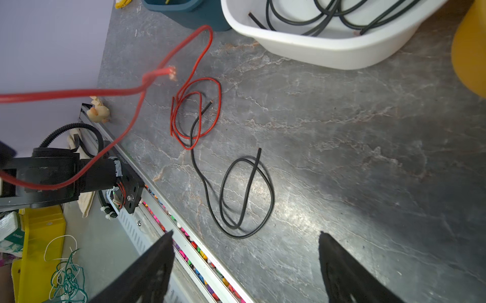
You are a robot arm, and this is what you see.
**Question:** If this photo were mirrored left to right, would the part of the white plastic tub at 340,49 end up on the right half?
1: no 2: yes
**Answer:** 1: no

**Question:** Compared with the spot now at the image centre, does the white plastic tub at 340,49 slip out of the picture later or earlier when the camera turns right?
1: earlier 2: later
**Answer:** 2: later

